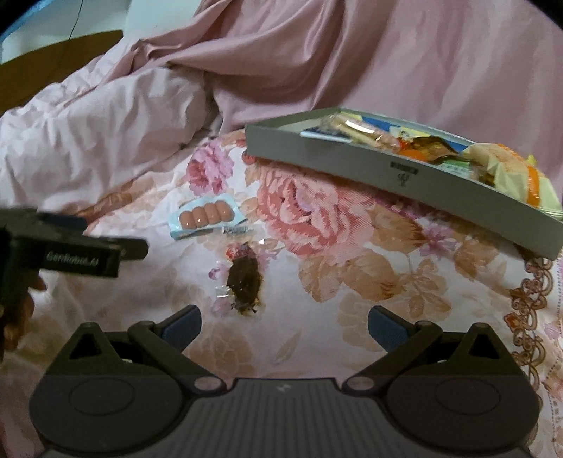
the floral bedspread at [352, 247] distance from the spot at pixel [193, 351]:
0.17 metres
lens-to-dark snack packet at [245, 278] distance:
0.22 metres
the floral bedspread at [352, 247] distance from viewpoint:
0.25 metres
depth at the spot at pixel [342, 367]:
0.16 metres
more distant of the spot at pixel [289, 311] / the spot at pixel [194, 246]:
The spot at pixel [194, 246]
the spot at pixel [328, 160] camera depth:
0.23 metres
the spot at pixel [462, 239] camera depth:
0.19 metres
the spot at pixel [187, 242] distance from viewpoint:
0.27 metres
